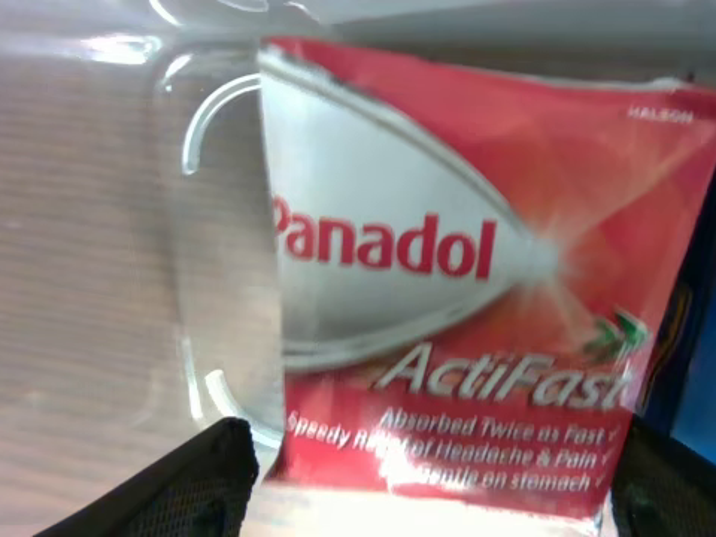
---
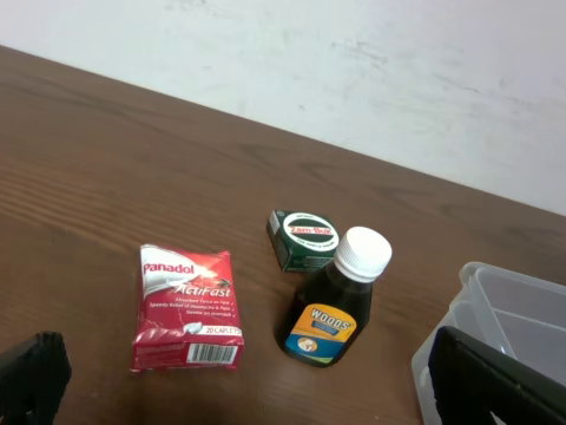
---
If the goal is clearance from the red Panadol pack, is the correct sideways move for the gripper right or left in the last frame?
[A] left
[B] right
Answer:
B
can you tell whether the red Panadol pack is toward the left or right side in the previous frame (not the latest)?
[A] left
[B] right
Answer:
B
